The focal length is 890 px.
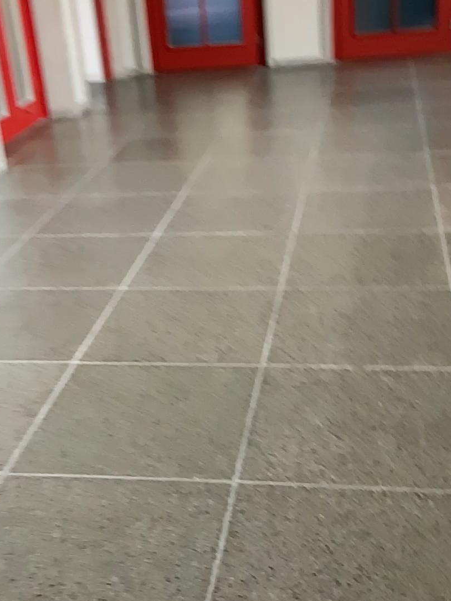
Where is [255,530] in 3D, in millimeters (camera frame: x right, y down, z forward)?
(76, 589, 2297)

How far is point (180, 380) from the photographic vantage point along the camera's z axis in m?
3.03

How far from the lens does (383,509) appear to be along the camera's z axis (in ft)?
7.66

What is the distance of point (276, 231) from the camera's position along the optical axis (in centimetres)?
431

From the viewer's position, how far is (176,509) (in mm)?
2400

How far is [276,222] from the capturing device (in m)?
4.42

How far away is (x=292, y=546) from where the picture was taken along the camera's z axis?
7.31ft

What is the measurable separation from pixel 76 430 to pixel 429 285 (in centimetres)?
160

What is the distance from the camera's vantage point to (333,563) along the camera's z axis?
7.10 ft

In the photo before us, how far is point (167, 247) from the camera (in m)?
4.21

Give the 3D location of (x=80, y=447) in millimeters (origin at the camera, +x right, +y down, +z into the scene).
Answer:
(-440, 446, 2703)

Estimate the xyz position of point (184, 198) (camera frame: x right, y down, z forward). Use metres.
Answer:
(-0.23, -0.57, 4.88)

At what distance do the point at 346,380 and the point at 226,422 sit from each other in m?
0.45

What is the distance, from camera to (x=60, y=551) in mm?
2275
